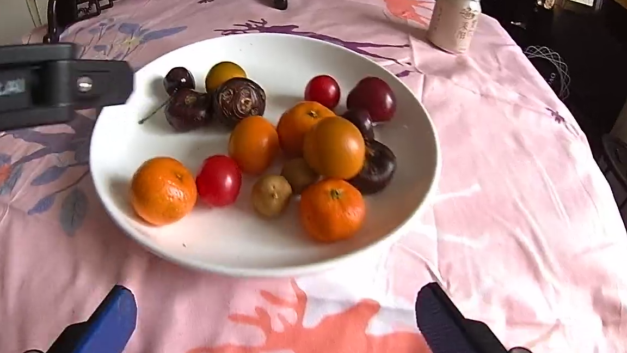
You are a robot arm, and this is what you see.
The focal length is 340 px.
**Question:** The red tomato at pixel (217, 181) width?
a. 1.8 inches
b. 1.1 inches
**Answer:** b.

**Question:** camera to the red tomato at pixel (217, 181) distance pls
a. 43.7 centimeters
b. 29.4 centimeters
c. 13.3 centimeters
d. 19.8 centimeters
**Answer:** d.

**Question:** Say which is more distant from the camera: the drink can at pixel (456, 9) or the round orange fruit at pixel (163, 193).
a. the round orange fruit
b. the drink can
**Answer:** b.

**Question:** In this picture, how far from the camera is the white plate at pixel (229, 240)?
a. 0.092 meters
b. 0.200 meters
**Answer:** b.

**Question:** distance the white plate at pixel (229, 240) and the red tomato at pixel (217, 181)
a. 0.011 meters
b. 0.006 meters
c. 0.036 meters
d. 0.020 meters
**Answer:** c.

